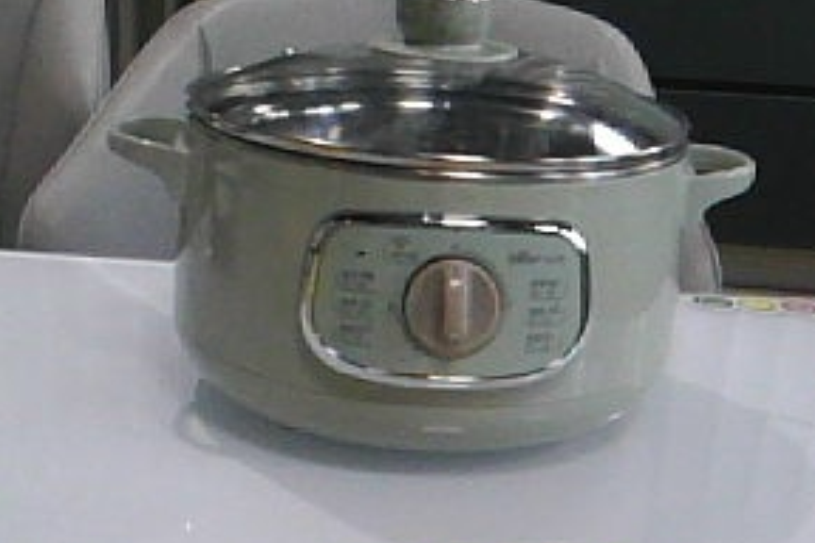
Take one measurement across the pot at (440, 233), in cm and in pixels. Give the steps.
Real span ≈ 25.3 cm
Opposite edges: (190, 88), (650, 378)
Apparent span = √((650 − 190)² + (378 − 88)²) = 544 px
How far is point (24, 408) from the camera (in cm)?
66.1
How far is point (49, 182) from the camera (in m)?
0.963
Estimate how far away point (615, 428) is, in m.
0.688
